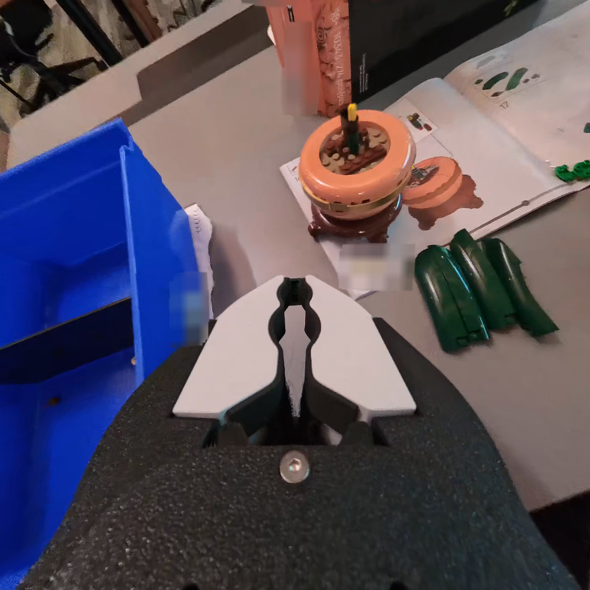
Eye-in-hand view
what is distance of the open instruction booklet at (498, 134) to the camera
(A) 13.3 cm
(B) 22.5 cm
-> B
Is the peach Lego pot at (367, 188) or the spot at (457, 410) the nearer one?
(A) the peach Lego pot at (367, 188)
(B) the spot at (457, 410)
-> B
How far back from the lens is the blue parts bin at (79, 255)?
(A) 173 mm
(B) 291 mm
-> B
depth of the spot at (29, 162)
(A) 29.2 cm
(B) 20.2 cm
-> B
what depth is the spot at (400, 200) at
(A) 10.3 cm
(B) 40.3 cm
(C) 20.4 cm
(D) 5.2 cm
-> C
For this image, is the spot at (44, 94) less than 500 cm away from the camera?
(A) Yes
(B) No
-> A
